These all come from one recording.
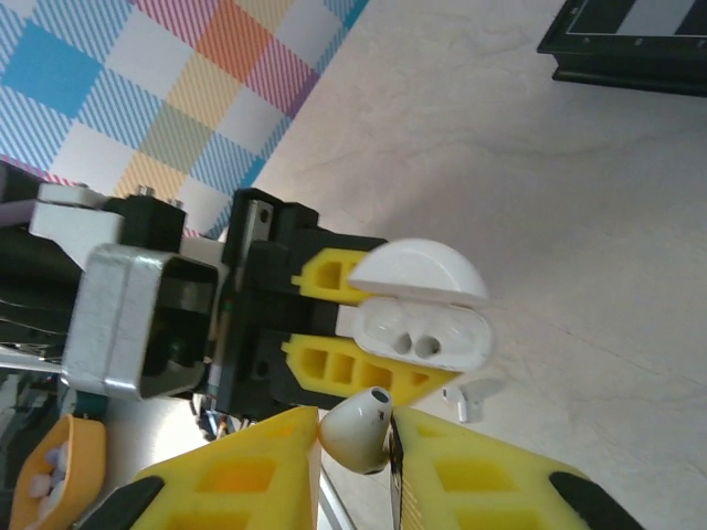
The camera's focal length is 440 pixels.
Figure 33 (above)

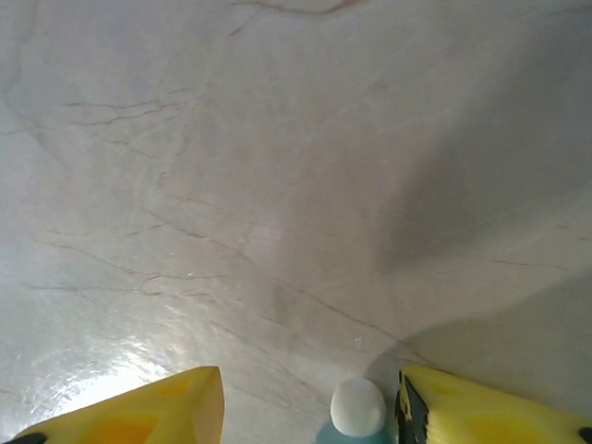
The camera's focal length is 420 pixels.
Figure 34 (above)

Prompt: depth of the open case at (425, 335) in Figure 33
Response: 0.142 m

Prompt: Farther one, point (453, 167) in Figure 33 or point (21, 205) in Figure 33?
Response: Point (453, 167) in Figure 33

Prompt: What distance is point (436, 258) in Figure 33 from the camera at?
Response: 0.131 m

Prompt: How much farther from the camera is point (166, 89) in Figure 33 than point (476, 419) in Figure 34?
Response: 0.572 m

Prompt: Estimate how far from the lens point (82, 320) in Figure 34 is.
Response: 0.134 m

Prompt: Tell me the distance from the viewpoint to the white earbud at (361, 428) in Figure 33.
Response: 0.083 m

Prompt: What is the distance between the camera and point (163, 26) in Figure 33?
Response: 0.596 m

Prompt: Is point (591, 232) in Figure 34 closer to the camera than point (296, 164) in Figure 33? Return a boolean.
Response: True

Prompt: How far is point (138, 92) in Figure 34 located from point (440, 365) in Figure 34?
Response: 0.087 m

